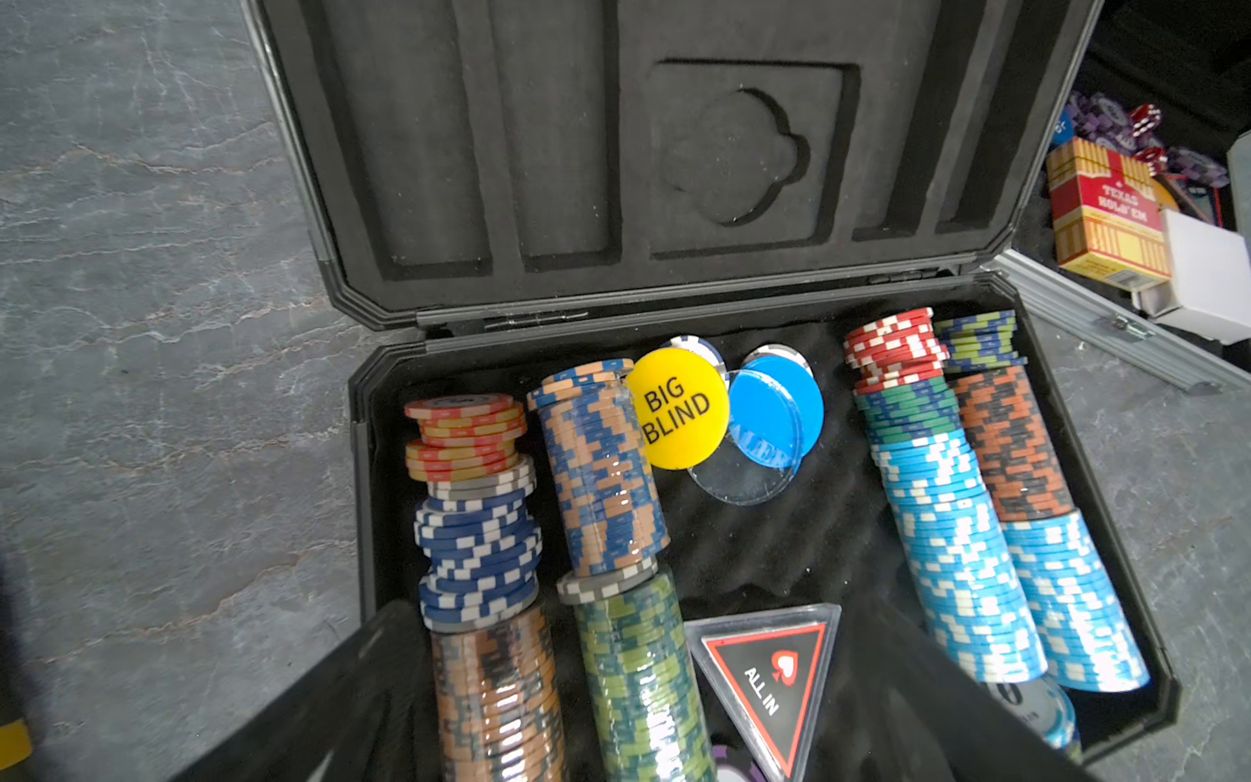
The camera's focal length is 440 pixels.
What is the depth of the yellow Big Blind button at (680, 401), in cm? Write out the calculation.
Physical size: about 4.5 cm
Edges: (666, 349), (698, 463)
Size in the image = sqrt((698 - 666)^2 + (463 - 349)^2) = 118 px
Distance = focal length * physical size / size in the image = 440 * 4.5 / 118 = 16.8 cm
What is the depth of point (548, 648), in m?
0.156
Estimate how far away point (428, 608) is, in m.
0.143
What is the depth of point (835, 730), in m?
0.202
